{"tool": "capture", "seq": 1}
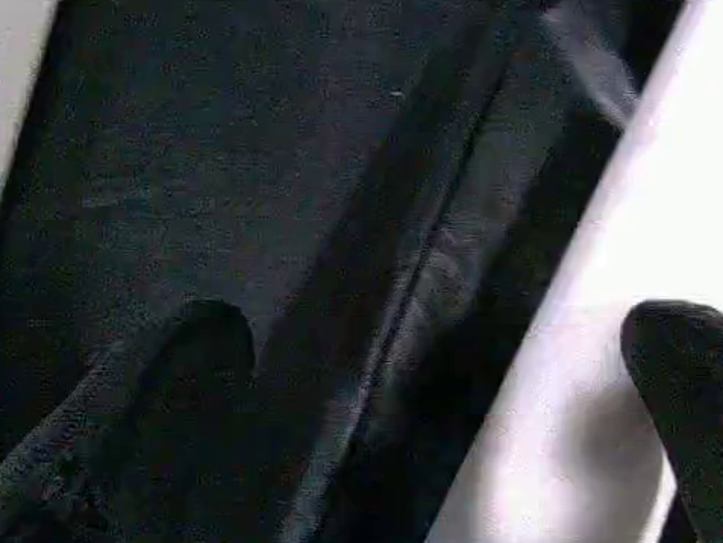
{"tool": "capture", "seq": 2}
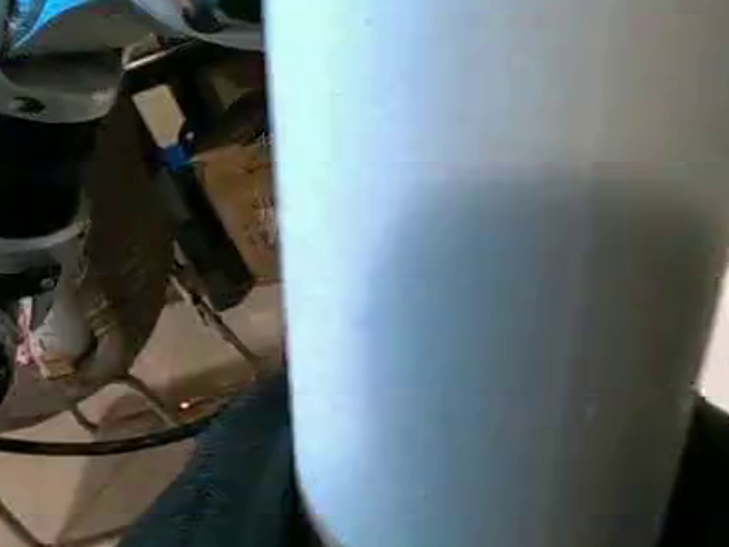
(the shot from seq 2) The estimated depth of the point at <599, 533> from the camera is 6 cm.
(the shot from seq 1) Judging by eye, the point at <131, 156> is 17 cm from the camera.
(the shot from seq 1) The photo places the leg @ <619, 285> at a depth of 11 cm.
